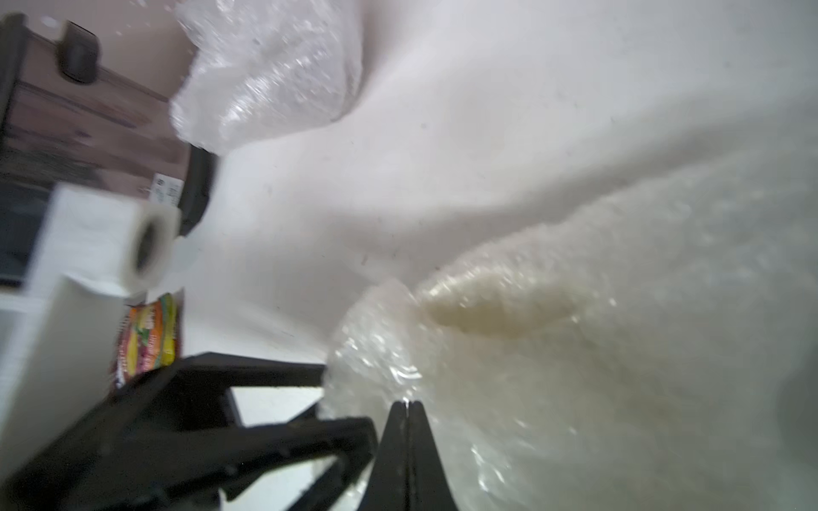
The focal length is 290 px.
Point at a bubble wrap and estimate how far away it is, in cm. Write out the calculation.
Pixel: (274, 78)
Opposite edges: (187, 77), (359, 77)
Span in pixels = 359 - 187 = 172 px
Real span: about 13.0 cm
Distance from the camera = focal length * real span / span in pixels = 290 * 13.0 / 172 = 21.9 cm
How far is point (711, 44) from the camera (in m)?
0.132
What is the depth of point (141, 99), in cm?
33.5
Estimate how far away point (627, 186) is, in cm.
14.2
